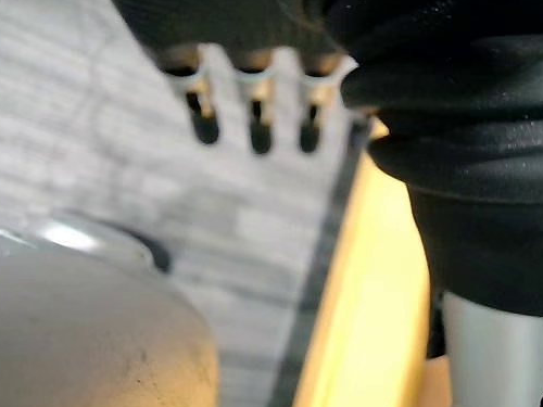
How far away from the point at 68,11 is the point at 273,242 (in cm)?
52.5

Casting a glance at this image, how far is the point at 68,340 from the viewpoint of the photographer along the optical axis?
0.376ft

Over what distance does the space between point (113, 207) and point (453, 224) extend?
1.851 feet

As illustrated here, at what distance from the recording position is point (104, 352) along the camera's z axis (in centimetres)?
12.0

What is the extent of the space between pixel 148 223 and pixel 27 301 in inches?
18.17

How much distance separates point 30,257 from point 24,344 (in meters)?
0.07

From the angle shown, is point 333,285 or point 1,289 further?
point 333,285

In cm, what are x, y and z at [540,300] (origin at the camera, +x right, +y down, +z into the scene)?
(5.3, 1.9, 6.4)

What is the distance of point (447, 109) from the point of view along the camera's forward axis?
5.6 centimetres

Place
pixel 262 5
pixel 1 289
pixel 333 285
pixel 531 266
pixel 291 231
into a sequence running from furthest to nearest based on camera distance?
pixel 291 231, pixel 333 285, pixel 1 289, pixel 262 5, pixel 531 266

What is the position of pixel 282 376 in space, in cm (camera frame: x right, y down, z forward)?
(2.4, 34.8, 64.9)

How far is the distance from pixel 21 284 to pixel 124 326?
4.3cm

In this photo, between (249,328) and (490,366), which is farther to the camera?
(249,328)

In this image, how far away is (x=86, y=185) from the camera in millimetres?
533

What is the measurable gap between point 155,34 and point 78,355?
0.11m

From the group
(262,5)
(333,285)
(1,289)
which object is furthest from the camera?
(333,285)

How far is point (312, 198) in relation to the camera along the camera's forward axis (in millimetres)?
701

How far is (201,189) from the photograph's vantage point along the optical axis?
1.989 feet

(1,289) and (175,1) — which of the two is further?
(1,289)

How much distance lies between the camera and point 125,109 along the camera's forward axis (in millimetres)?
565

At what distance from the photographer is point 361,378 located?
47.4 cm

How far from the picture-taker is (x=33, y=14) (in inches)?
20.66

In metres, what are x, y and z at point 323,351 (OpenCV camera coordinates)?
(0.076, 0.216, 0.472)
